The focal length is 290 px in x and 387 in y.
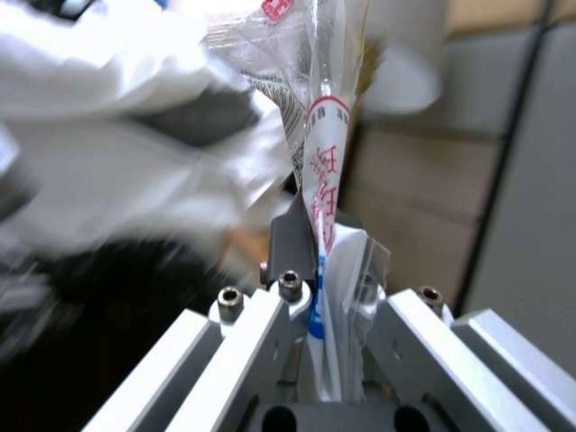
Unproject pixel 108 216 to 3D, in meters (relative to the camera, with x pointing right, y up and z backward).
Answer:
(-0.318, -0.001, -0.513)

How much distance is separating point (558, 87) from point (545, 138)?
0.065 metres

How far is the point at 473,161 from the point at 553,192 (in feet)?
0.422

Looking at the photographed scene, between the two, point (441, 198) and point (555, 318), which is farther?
point (441, 198)

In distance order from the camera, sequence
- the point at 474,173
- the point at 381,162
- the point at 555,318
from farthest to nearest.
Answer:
the point at 381,162
the point at 474,173
the point at 555,318

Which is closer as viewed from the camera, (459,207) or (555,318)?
(555,318)

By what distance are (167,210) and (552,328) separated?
67.4 cm

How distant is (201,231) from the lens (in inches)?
24.33

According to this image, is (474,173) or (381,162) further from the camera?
(381,162)

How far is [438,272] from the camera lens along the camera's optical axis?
576mm

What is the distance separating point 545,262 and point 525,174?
0.379ft

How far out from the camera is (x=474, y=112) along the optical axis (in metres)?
0.570

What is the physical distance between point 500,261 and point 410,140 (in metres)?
0.268

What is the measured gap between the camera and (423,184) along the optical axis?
629 mm

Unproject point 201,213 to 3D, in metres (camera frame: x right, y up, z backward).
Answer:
(-0.186, 0.004, -0.624)

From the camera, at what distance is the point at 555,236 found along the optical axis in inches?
17.88

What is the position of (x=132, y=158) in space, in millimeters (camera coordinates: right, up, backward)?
(-294, 81, -545)

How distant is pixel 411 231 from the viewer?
63.4 cm

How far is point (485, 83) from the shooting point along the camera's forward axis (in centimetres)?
56.4

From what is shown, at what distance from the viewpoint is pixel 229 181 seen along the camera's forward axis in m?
0.670

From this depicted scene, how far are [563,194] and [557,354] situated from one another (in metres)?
0.185

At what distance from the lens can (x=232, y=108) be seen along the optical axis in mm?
712

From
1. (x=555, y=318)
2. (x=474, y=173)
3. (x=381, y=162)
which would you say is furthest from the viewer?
(x=381, y=162)
